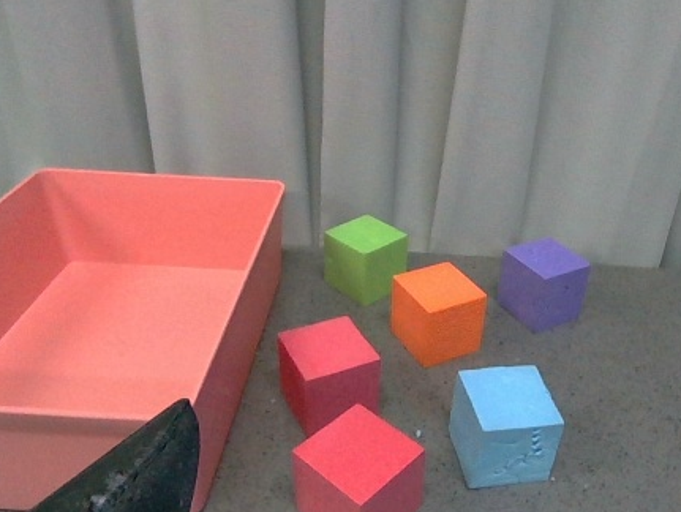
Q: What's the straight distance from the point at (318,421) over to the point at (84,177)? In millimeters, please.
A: Looks like 356 millimeters.
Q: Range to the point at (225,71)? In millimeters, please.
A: It's roughly 647 millimeters from the lens.
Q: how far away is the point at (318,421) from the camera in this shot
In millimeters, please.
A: About 462 millimeters from the camera.
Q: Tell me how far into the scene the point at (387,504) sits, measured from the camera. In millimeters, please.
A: Maybe 370 millimeters.
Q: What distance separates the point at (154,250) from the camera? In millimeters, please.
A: Roughly 679 millimeters from the viewpoint.
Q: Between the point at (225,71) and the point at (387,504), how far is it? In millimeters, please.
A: About 453 millimeters apart.
